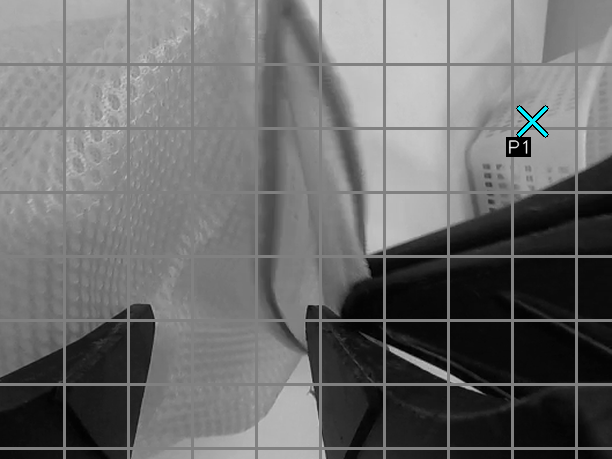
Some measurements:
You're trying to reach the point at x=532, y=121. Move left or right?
right
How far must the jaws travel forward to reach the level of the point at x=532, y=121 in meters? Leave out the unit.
0.28
